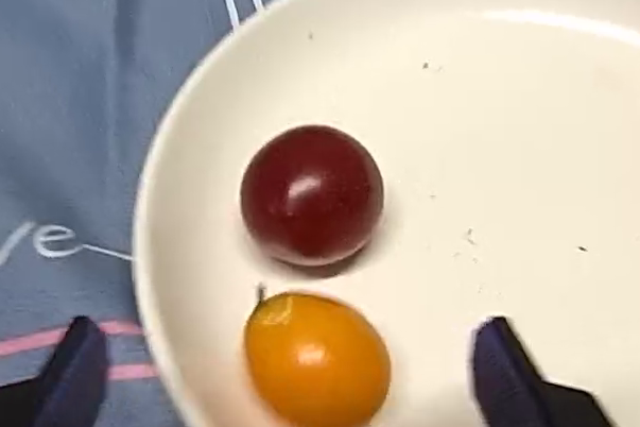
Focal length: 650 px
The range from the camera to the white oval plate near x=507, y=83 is 10 inches.
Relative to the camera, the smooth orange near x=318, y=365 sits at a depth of 6 inches.
